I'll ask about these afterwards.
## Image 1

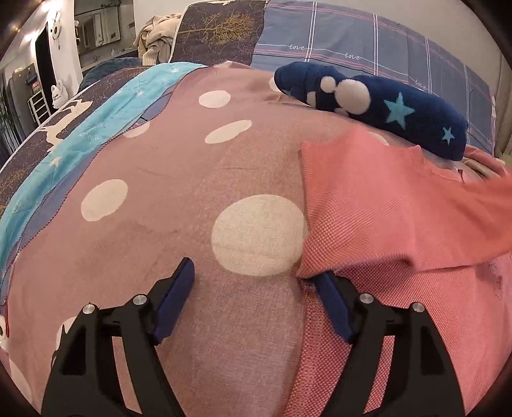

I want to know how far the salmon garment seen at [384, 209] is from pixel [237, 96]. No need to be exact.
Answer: 15 in
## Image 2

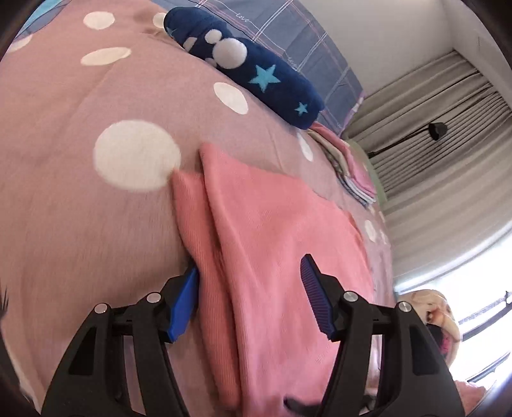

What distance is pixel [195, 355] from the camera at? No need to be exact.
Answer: 3 in
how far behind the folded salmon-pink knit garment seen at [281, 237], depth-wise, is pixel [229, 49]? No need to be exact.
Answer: 3 in
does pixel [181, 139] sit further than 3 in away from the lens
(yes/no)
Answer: yes
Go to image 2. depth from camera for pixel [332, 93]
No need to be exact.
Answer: 41 in
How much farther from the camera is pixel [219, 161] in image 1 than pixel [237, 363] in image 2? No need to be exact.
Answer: 5 in
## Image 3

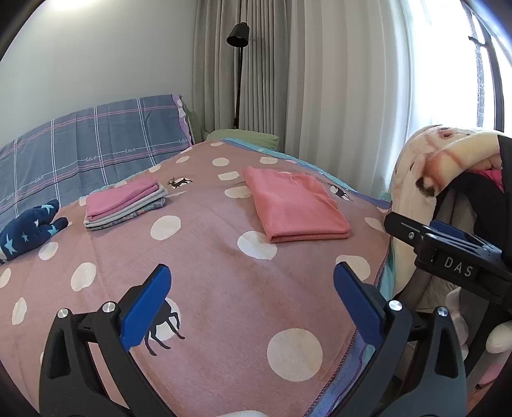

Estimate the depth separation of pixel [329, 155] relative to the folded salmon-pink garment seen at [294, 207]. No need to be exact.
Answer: 25 in
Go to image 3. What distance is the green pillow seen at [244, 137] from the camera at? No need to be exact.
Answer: 41 in
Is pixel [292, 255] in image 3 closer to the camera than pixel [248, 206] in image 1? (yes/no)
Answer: no
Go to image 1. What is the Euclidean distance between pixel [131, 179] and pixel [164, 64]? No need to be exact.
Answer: 19 in
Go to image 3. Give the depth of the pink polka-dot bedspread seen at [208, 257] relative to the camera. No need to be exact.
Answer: 12 in
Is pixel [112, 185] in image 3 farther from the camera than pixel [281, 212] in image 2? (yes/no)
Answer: yes
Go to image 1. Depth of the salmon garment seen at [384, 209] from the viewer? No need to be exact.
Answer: 5 in
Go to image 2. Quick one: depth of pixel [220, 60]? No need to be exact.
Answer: 11 in
